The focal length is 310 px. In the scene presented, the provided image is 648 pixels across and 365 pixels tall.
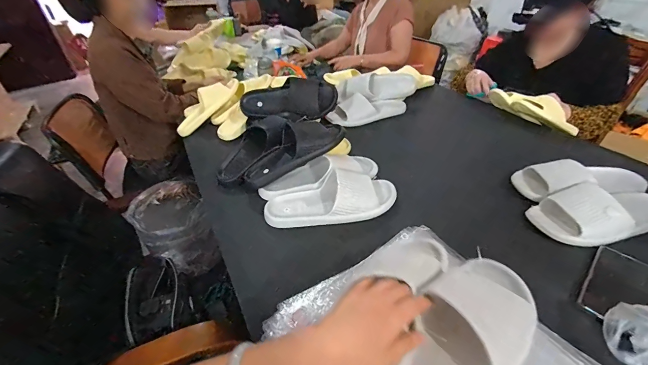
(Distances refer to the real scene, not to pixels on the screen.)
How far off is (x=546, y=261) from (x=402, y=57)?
1.361 metres

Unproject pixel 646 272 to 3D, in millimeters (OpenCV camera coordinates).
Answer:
(522, 146, 494)

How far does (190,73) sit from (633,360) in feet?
5.815

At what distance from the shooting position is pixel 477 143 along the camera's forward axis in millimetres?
1146

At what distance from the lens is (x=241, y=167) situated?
760 mm

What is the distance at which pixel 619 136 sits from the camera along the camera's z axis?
71.34 inches

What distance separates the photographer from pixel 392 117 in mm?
1080

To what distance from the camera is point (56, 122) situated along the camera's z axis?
1.350m

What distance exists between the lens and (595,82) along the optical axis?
118.4cm

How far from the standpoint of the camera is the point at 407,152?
1.115 m

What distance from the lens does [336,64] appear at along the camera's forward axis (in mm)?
1724

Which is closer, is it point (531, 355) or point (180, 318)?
point (531, 355)

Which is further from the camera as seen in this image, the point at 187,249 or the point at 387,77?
the point at 387,77

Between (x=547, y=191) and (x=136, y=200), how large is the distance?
109.5 cm

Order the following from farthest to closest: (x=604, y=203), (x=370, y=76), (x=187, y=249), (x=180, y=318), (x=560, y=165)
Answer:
(x=370, y=76) → (x=187, y=249) → (x=180, y=318) → (x=560, y=165) → (x=604, y=203)

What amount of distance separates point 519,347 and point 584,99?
1309 mm

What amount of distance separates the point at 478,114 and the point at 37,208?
1338mm

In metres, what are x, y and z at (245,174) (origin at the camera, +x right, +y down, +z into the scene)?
(-0.191, -0.019, 0.745)

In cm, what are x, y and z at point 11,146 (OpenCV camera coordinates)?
(-70.6, -8.1, 69.0)

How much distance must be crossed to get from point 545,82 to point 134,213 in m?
1.632

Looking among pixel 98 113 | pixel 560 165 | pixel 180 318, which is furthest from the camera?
pixel 98 113

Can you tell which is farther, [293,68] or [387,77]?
[293,68]

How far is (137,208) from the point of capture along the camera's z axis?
0.947 metres
